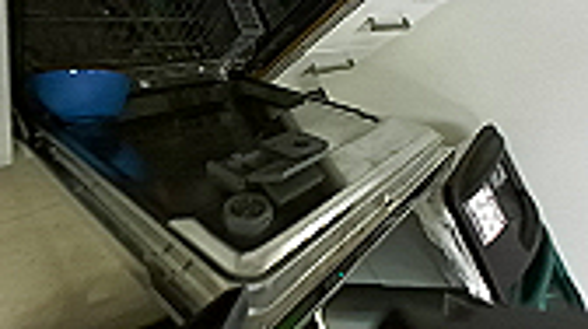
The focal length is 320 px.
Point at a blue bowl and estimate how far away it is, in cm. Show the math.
Position in the image: (82, 96)
Endpoints: (78, 71), (78, 120)
Apparent span = 120 − 71 = 49 px
True span ≈ 9.0 cm
Distance = focal length × true span ÷ apparent span = 320 × 9.0 ÷ 49 = 58.8 cm
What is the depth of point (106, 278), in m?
0.82
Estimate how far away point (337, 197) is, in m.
0.36
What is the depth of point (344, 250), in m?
0.36
